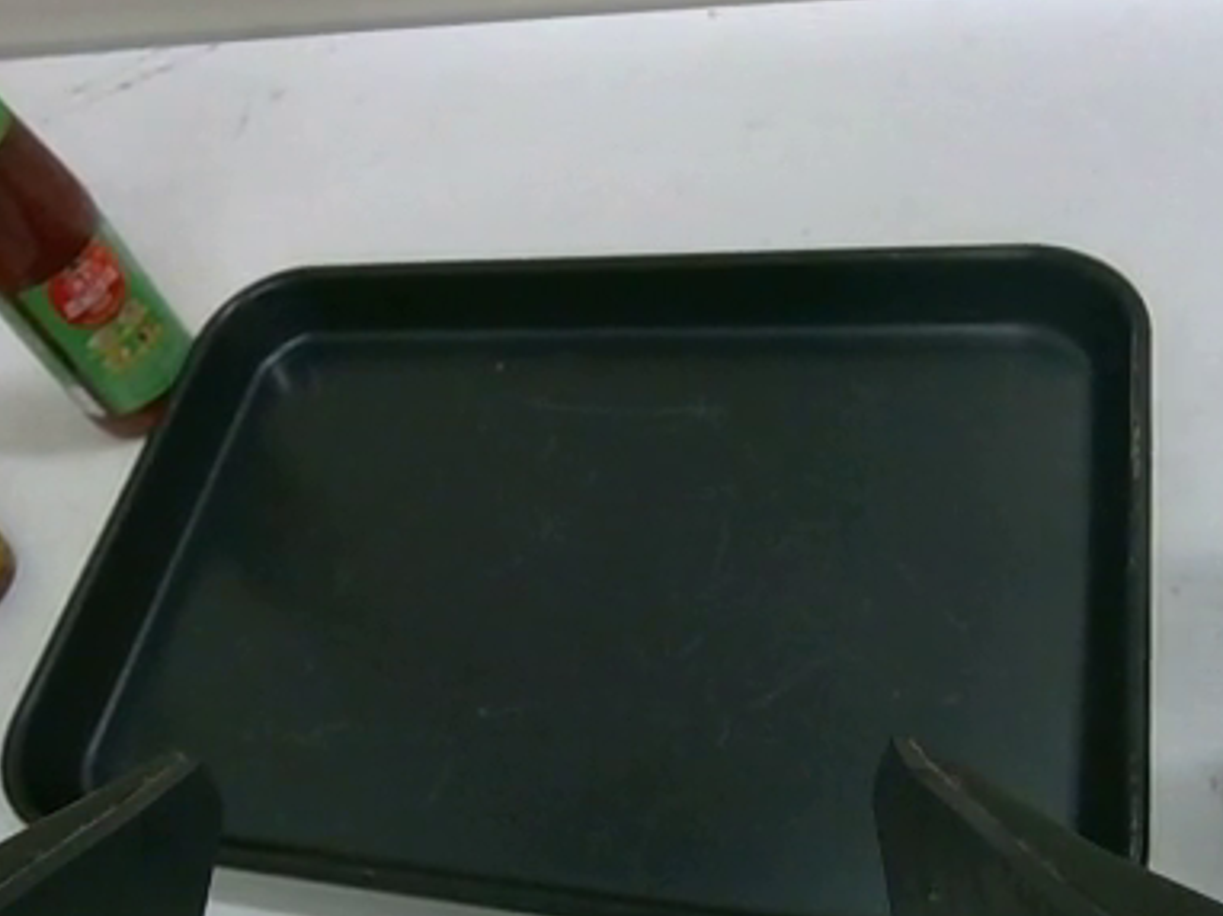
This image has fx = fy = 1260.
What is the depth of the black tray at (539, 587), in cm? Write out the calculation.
Physical size ≈ 34.0 cm
Edges: (72, 602), (1147, 602)
Size in pixels = 1147 - 72 = 1075 px
Distance = focal length · physical size / size in pixels = 1260 · 34.0 / 1075 = 39.9 cm
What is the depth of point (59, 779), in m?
0.411
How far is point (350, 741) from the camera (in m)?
0.400
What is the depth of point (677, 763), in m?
0.367
